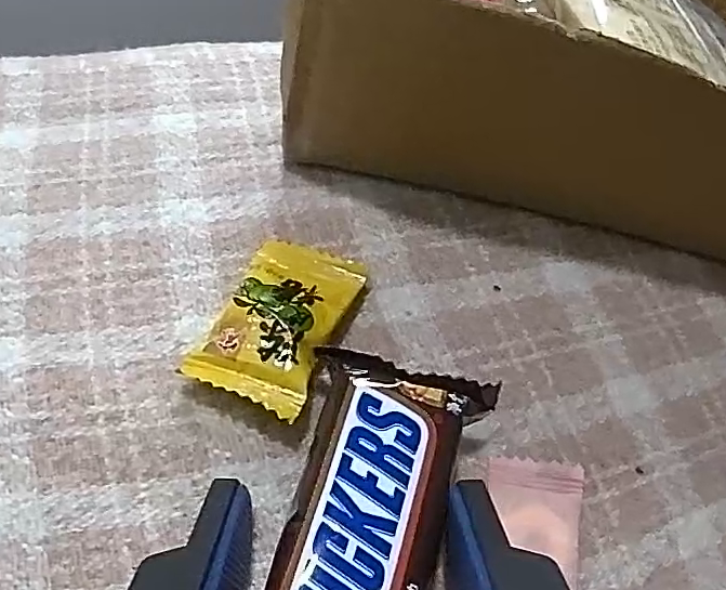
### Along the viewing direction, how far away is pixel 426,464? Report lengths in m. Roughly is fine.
0.12 metres.

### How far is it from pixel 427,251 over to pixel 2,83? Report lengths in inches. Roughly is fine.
6 inches.

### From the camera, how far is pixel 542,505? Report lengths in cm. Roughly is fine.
13 centimetres.

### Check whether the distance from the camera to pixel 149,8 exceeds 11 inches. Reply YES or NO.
YES.

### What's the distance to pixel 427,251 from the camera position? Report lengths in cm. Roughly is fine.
17 centimetres.

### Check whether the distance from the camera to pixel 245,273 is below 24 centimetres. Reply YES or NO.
YES.

